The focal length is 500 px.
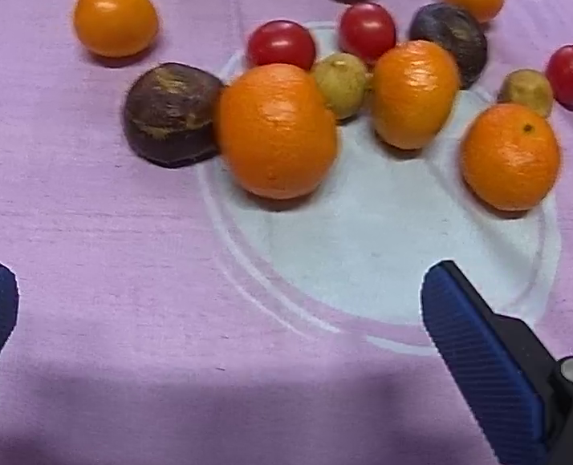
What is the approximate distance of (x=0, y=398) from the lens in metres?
0.129

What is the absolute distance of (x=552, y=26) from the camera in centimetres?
27.2

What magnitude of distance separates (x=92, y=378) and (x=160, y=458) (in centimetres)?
3.2

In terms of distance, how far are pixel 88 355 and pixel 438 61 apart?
6.35 inches

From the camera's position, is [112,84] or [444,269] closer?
[444,269]

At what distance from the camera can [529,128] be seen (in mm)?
174

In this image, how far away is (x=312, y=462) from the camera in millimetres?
138

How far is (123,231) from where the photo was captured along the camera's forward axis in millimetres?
163

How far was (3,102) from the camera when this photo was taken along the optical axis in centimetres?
17.8

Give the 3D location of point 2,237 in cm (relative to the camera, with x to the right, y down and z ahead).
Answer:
(-9.8, 0.6, 15.3)

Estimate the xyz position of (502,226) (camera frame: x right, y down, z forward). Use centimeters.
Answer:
(8.9, 0.1, 18.9)

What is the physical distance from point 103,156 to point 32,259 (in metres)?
0.049

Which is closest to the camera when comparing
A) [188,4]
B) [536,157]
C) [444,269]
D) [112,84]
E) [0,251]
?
[444,269]

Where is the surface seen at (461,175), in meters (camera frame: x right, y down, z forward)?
(0.074, -0.021, 0.198)

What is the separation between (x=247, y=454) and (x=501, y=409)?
80 millimetres

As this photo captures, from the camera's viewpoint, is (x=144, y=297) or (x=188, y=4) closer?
(x=144, y=297)

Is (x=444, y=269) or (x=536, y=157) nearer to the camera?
(x=444, y=269)

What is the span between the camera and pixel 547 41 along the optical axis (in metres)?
0.263

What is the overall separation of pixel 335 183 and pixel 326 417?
0.285 ft

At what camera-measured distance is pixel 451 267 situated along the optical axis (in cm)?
11.3

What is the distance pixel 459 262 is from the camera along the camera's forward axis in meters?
0.178

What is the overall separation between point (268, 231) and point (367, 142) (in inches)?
2.36

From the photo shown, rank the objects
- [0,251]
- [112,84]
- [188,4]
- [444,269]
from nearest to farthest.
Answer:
[444,269]
[0,251]
[112,84]
[188,4]
